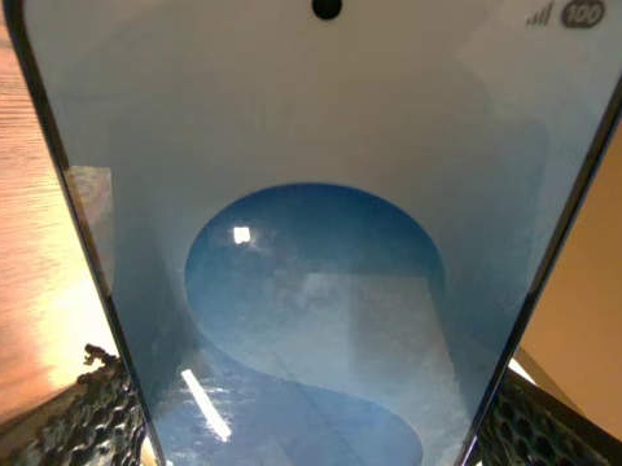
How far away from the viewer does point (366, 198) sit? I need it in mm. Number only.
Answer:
65
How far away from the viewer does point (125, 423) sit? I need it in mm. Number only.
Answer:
86
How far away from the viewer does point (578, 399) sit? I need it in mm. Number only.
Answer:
799
